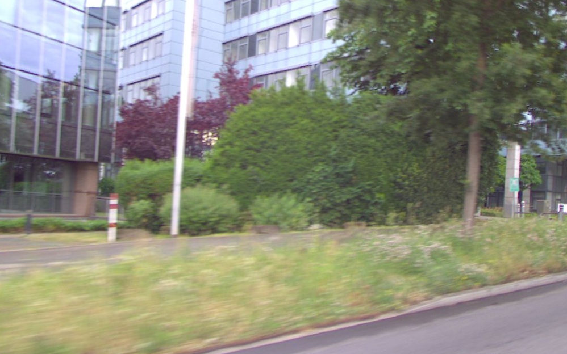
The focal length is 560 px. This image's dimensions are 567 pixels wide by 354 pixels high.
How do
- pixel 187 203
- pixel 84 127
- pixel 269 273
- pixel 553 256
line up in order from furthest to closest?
pixel 84 127, pixel 187 203, pixel 553 256, pixel 269 273

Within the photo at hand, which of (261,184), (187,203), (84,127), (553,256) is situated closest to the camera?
(553,256)

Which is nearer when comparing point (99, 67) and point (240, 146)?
point (240, 146)

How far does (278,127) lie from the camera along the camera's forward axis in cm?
1805

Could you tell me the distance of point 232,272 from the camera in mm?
7639

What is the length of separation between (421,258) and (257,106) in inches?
433

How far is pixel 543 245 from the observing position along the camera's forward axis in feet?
39.5

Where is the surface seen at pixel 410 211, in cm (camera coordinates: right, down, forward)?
(444, 119, 1990)

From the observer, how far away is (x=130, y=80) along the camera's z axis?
49.4 m

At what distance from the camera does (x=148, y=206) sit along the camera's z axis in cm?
1761

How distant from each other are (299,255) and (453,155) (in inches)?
548

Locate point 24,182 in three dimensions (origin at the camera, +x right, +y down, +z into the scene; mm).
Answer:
(-12887, 274, 27643)

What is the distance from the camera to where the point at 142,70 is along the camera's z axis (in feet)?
158

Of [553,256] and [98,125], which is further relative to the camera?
[98,125]

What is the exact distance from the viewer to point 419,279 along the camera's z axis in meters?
8.02

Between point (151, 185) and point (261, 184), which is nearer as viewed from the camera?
point (261, 184)

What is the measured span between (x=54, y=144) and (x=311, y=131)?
14750 mm

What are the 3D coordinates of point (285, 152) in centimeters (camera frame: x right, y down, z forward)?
(5, -72, 1775)

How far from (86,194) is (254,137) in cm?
1480

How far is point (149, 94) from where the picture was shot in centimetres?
3008

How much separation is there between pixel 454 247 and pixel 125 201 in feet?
45.5

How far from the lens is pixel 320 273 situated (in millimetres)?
7465

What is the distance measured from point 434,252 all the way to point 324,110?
9732 millimetres
